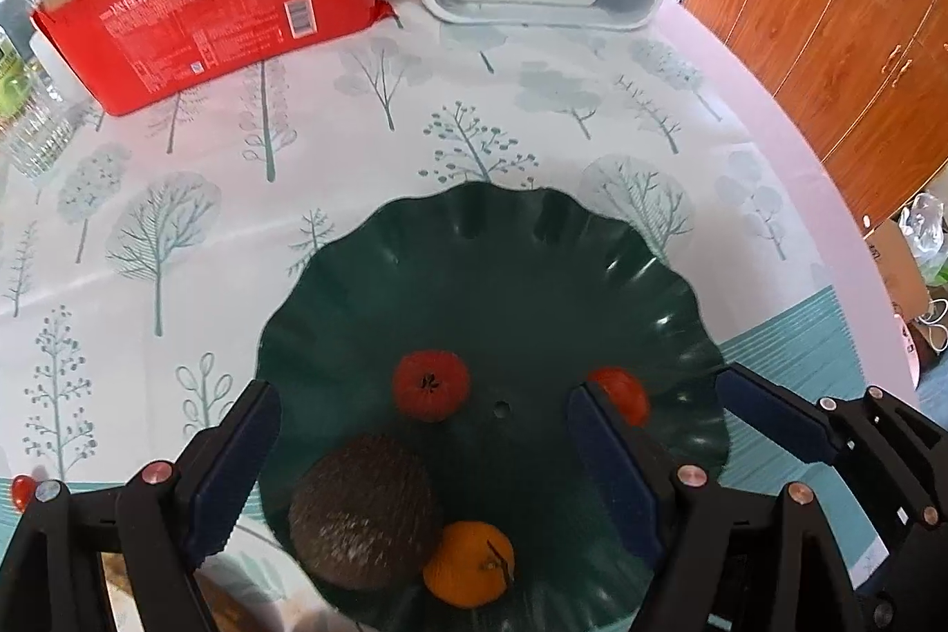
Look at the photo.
2 centimeters of clearance, enough for the small red fruit at pixel 431,378? True or false?
false
How far from the camera would you say the dark green plate is (centimeters)? Use a full sentence.
In this image, the depth of the dark green plate is roughly 22.2 centimeters.
Tell which is farther away: the small red fruit at pixel 431,378 or the yellow fruit at pixel 470,568. Use a full sentence.
Between the small red fruit at pixel 431,378 and the yellow fruit at pixel 470,568, the more distant from the lens is the small red fruit.
